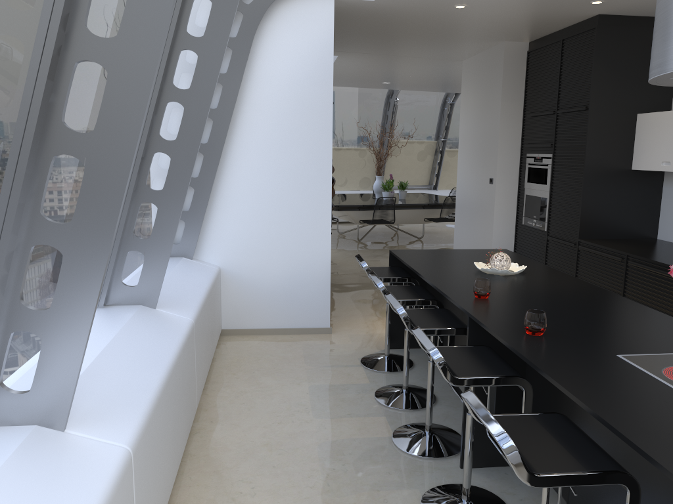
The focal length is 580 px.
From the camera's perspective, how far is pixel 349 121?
43.1 feet

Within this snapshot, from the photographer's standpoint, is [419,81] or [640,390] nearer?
[640,390]

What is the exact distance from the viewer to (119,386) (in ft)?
7.88

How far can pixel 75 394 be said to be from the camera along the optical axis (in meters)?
2.23

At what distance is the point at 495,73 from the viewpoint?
686 cm

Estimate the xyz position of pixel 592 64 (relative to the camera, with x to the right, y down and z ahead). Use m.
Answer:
(2.35, -1.72, 5.34)

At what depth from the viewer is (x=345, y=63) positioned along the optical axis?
27.8 ft

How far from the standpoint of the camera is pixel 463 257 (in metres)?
4.50

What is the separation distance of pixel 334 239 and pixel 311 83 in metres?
6.22

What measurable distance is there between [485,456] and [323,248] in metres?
2.56

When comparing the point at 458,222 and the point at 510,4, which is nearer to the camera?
the point at 510,4

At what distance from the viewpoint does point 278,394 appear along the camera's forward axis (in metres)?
3.99

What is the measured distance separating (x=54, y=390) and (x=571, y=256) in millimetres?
4992

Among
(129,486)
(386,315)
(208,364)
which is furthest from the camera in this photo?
(386,315)

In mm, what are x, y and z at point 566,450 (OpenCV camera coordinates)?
(717, 620, 1819)

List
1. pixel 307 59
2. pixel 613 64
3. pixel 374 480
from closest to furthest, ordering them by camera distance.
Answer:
1. pixel 374 480
2. pixel 307 59
3. pixel 613 64

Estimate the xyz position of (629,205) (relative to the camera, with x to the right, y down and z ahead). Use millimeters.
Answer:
(2802, -443, 5578)

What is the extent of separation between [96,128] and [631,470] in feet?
7.30

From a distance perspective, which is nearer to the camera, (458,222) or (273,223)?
(273,223)

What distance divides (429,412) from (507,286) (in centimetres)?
90

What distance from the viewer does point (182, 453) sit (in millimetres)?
3063

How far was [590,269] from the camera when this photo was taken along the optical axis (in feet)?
17.7

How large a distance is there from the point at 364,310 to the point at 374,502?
3.42m
